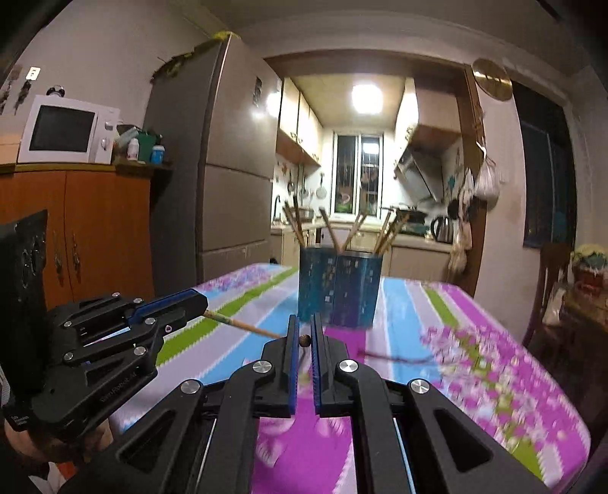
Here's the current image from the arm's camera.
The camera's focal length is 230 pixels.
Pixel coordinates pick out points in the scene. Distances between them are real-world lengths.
| line length the point at (407, 257) to the point at (386, 430) | 165 centimetres |
| camera-to-point at (316, 230) distance | 294 centimetres |
| the point at (131, 158) or the point at (407, 257) farther away | the point at (407, 257) |
| camera depth of the point at (340, 183) | 354 centimetres |
| depth of the point at (313, 208) | 357 centimetres |
| the point at (316, 230)–the point at (291, 443) distance | 282 centimetres |
| the point at (386, 430) vs the point at (291, 443) closest | the point at (386, 430) |
| distance the point at (131, 158) to the point at (340, 183) | 324 centimetres |
